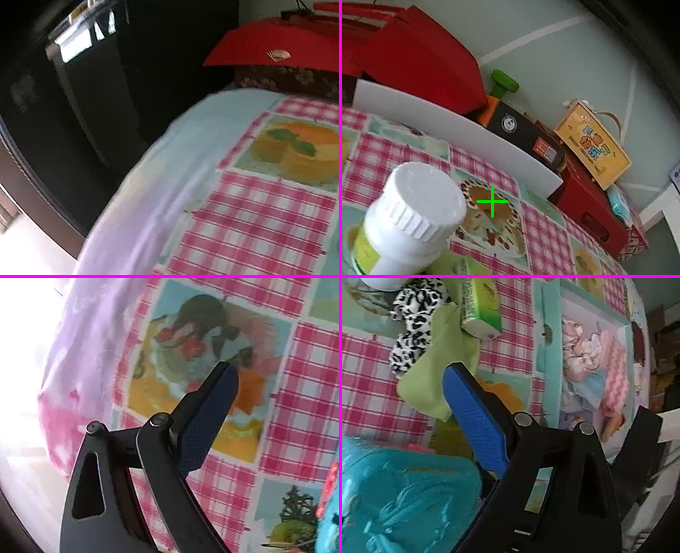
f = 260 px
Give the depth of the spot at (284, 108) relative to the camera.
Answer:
~0.284 m
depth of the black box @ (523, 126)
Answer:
~0.280 m
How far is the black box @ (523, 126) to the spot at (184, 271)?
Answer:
~0.505 m
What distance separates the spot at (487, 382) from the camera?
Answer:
~0.202 m
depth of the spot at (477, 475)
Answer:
~0.100 m
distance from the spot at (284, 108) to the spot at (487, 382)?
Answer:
~0.400 m
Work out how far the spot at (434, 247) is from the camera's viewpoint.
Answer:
~0.153 m
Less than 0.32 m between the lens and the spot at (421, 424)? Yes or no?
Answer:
yes
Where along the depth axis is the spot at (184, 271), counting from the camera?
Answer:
~0.190 m
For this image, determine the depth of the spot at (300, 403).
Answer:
~0.180 m
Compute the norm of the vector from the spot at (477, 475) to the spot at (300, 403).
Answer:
~0.131 m
